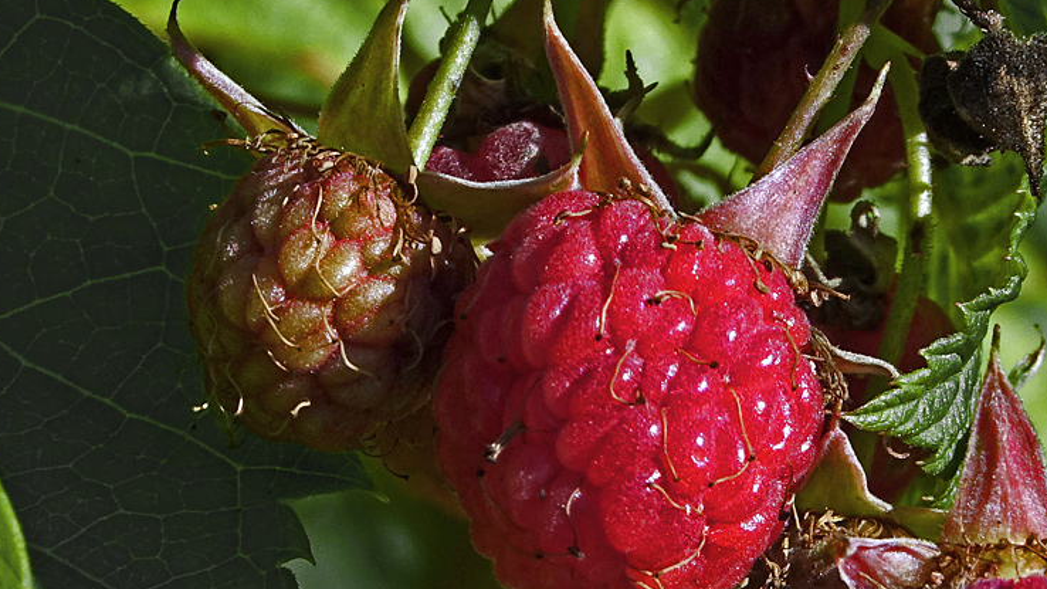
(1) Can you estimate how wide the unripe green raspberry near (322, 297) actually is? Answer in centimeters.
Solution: 1.2 cm
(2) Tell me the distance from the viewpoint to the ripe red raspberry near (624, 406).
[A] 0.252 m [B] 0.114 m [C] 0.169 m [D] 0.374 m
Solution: [B] 0.114 m
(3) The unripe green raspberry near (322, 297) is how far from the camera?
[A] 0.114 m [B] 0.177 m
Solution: [A] 0.114 m
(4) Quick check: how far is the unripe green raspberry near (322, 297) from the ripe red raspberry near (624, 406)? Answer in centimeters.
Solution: 1.5 cm
